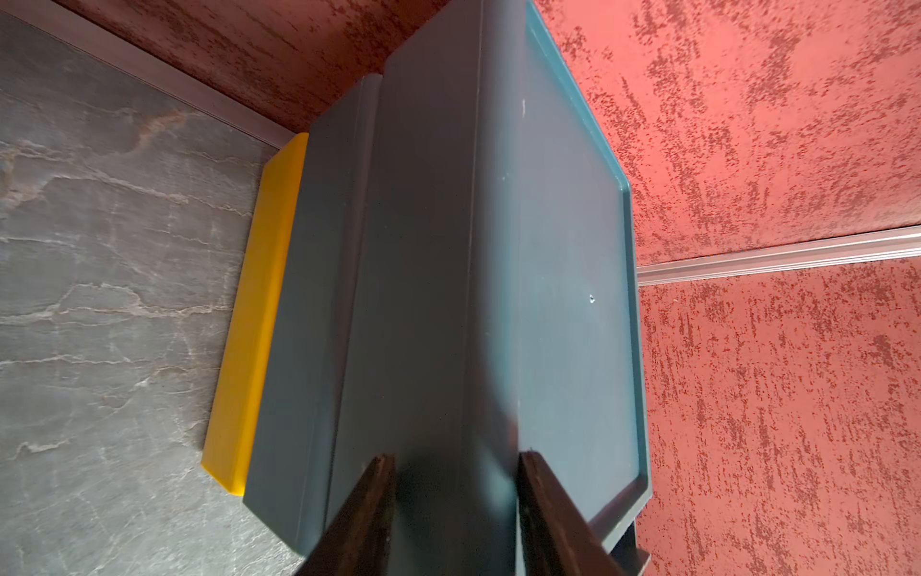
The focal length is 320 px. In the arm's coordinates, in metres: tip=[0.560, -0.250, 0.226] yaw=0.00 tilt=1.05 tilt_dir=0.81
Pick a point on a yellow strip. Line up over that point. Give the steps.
Yellow strip: pixel (238, 397)
Where the gripper would land: (225, 406)
Offset right in the picture ≈ -0.011 m, ignoring height (the point only appears right of the landing spot because of the viewpoint)
Offset up in the picture ≈ 0.010 m
Picture right, in the arm's axes = (cos(yaw), sin(yaw)) = (cos(0.00), sin(0.00)) = (1.000, 0.000)
Picture up, in the arm's axes = (-sin(yaw), cos(yaw)) = (0.000, 1.000)
Move = offset right × picture right + offset up × picture up = -0.011 × (1.000, 0.000) + 0.010 × (0.000, 1.000) = (-0.011, 0.010) m
Target = tip + move = (0.560, -0.250) + (-0.011, 0.010) = (0.549, -0.240) m
Distance to move = √((-0.011)² + 0.010²) = 0.015 m
Already lined up (within 0.02 m)? 0.015 < 0.02, so yes
